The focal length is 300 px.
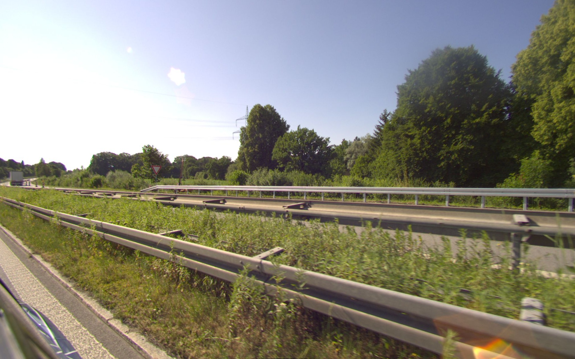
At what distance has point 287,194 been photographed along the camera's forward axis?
74.2ft

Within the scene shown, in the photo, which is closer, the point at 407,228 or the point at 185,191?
the point at 407,228

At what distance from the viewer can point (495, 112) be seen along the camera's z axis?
33996 mm

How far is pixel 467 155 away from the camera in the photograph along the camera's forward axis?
34060 mm

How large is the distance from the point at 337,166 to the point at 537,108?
4428cm

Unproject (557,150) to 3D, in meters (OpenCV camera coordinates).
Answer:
(27.46, -2.74, 29.93)

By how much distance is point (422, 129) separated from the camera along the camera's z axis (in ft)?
121

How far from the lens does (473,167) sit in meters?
36.4

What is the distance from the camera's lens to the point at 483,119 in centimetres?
3393

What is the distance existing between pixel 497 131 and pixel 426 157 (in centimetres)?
751

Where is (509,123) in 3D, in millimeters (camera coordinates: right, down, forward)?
(24798, -5870, 32723)

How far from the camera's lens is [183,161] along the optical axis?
1241 inches

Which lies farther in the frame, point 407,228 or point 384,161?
point 384,161

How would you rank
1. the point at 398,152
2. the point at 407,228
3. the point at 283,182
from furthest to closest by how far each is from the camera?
the point at 398,152
the point at 283,182
the point at 407,228

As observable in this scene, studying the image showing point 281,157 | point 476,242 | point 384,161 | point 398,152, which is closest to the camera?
point 476,242

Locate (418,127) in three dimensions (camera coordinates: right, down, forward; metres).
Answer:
(17.09, -6.26, 37.64)

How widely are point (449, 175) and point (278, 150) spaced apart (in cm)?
4786

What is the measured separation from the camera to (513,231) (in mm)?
2543

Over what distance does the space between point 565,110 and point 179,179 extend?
36.5 metres

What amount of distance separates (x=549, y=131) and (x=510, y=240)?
1370 inches

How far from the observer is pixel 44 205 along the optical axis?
930cm

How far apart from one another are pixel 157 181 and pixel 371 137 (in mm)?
39419

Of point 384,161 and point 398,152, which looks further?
point 384,161
